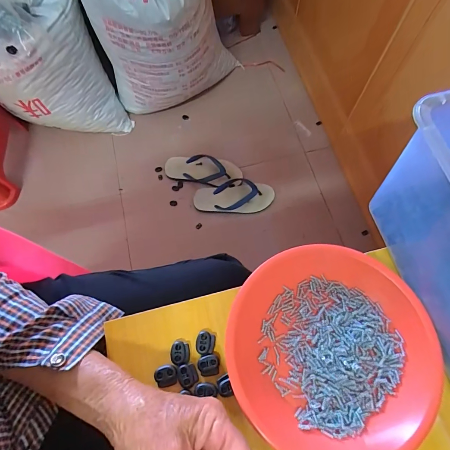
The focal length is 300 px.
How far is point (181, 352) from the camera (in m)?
0.30
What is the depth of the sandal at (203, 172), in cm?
94.8
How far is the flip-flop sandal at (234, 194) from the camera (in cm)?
90.8
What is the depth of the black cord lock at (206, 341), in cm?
31.0
